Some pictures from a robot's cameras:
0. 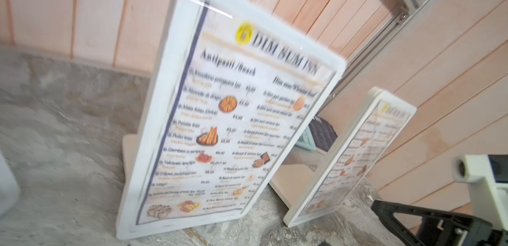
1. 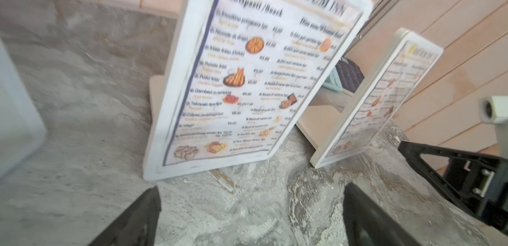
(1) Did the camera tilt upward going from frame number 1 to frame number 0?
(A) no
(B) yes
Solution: B
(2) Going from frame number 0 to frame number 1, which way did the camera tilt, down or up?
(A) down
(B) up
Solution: A
